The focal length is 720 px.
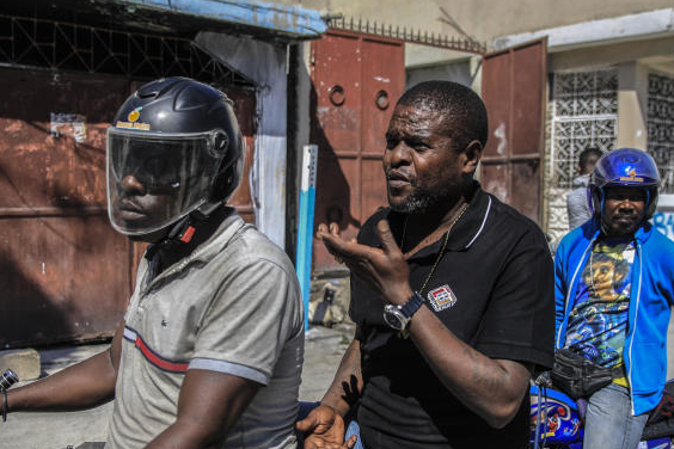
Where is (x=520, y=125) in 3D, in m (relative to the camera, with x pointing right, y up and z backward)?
(2.35, 1.25, -9.35)

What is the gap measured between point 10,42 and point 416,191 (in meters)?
5.57

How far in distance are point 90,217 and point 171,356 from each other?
5358 millimetres

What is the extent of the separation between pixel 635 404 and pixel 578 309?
1.44 feet

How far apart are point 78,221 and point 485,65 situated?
5.95 metres

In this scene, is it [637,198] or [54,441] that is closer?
[637,198]

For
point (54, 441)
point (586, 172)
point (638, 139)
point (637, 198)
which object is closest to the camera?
point (637, 198)

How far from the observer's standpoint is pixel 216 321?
57.2 inches

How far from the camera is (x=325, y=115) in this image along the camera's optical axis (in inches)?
326

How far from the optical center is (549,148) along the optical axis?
10.5 m

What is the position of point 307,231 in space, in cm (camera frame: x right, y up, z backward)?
(-29, -7, -713)

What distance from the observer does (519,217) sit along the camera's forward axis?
1.83m

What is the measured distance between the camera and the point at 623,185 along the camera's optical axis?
9.47ft

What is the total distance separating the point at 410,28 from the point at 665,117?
4175 millimetres

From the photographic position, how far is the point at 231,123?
1726 mm

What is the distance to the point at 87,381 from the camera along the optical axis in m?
1.99

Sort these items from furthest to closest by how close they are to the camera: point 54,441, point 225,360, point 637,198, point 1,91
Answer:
point 1,91, point 54,441, point 637,198, point 225,360

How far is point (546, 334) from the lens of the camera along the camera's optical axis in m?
1.66

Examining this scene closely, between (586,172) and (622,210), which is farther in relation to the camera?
(586,172)

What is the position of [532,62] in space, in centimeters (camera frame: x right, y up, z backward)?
(245, 202, -921)

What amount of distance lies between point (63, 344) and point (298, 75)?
3.76 metres

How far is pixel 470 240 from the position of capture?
1753 mm

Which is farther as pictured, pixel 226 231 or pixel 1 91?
pixel 1 91
